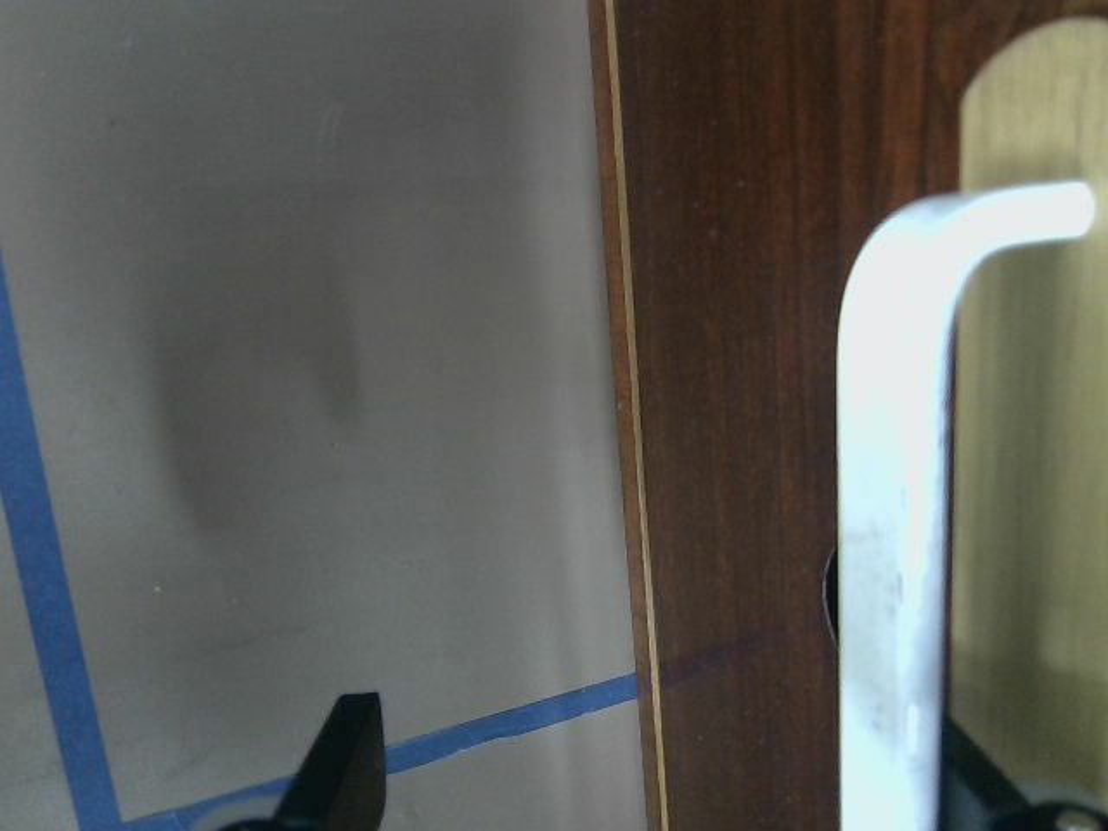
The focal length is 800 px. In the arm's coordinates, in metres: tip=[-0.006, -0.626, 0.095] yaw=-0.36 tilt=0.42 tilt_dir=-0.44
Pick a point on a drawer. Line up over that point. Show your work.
Drawer: at (745, 347)
Going straight down, the gripper lands at: (469, 563)
Error right in the picture ≈ 0.048 m
Error up in the picture ≈ 0.068 m
Picture right, in the arm's axes = (cos(yaw), sin(yaw)) = (cos(-0.36), sin(-0.36)) = (0.936, -0.352)
Picture up, in the arm's axes = (-sin(yaw), cos(yaw)) = (0.352, 0.936)
Move = error right * picture right + error up * picture up = 0.048 * (0.936, -0.352) + 0.068 * (0.352, 0.936) = (0.069, 0.047) m
Target = tip + move = (-0.006, -0.626) + (0.069, 0.047) = (0.063, -0.579) m
Distance to move = sqrt(0.069^2 + 0.047^2) = 0.083 m
Already lined up (within 0.02 m)? 0.083 >= 0.02, so no
